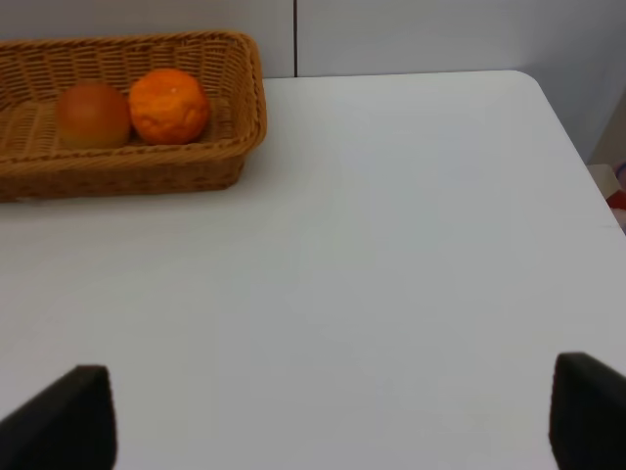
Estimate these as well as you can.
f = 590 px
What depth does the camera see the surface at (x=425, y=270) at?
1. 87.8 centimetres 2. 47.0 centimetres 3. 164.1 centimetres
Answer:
2
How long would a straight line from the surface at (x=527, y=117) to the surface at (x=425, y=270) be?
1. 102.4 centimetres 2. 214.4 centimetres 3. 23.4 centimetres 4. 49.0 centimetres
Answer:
3
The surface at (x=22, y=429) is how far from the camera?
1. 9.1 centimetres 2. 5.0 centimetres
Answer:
1
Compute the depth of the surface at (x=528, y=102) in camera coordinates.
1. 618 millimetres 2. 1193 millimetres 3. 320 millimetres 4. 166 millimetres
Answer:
1
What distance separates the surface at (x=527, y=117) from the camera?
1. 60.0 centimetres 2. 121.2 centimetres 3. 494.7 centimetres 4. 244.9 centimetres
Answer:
1
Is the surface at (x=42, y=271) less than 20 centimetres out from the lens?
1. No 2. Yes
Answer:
1
